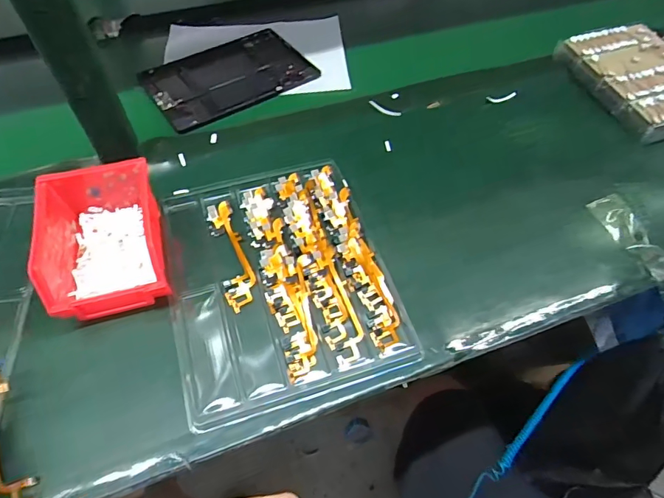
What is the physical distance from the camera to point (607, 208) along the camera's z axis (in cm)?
54.4

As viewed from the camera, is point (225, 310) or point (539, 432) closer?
point (225, 310)

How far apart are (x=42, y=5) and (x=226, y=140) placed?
0.781ft

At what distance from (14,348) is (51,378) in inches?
1.80

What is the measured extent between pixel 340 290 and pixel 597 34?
624 mm

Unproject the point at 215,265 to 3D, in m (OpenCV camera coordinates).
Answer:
(-0.125, 0.018, 0.464)

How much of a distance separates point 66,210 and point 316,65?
0.424 m

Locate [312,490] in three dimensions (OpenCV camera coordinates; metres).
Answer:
(-0.047, 0.585, 1.054)

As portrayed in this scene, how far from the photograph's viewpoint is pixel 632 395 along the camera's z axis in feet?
1.851

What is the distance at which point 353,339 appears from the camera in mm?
420

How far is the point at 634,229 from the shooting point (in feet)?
1.690

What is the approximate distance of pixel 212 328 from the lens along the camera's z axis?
16.74 inches

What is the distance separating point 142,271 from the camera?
44.9cm

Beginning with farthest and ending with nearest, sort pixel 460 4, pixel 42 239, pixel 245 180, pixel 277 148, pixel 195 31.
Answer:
pixel 460 4 → pixel 195 31 → pixel 277 148 → pixel 245 180 → pixel 42 239

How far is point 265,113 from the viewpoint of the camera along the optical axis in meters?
0.604

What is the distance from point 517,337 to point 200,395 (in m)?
0.313

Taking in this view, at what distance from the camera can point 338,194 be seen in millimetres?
520

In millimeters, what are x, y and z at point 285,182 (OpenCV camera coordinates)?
(-56, -82, 532)

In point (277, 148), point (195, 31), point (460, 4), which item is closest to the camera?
point (277, 148)

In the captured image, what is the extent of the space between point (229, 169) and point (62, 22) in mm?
228

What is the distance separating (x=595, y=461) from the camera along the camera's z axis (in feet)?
2.065

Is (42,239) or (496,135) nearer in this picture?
(42,239)

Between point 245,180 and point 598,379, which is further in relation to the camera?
point 598,379
